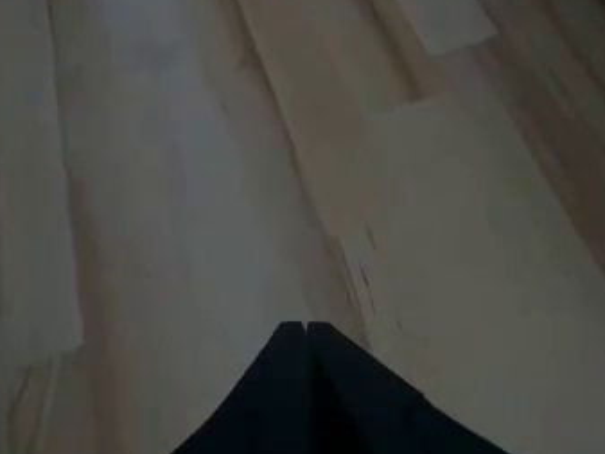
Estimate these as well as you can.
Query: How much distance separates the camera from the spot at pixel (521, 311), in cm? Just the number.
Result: 27.8
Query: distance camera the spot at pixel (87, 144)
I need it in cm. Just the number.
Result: 36.7
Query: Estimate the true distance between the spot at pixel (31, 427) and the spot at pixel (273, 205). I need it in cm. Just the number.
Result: 17.2
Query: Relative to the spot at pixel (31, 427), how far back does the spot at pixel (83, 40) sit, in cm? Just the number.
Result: 13.6
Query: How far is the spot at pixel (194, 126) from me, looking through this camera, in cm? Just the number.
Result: 36.1
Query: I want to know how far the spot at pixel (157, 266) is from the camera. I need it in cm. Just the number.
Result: 31.6
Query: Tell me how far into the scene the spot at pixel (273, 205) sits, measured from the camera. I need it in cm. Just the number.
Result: 32.5
